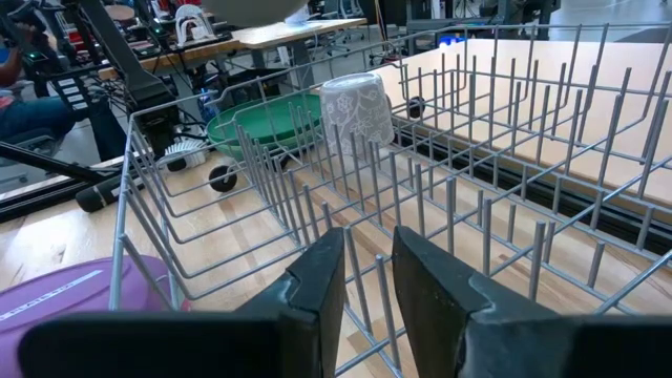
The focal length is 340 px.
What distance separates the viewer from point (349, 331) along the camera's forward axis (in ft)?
0.957

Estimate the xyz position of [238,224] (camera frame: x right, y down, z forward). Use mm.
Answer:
(-136, 52, 459)

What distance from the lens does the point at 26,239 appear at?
55.4 cm

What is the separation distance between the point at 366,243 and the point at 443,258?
30.5cm

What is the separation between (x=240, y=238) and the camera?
16.93 inches

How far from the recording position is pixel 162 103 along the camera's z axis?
2.141 feet

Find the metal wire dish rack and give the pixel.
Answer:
[504,137]

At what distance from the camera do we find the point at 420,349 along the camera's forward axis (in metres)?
0.082

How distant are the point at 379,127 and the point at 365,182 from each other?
0.091m

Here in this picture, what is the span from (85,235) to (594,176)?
28.24 inches

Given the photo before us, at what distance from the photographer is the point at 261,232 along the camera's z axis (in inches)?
17.06

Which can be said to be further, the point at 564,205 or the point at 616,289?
the point at 564,205

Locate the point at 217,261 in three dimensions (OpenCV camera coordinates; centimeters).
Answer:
(-14.3, 9.0, 40.0)

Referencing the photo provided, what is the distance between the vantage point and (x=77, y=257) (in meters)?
0.488

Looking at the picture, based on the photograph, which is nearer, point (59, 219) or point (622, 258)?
point (622, 258)

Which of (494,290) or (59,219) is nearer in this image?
(494,290)

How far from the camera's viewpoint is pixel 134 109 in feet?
2.064

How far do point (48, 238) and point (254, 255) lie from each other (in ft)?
1.326
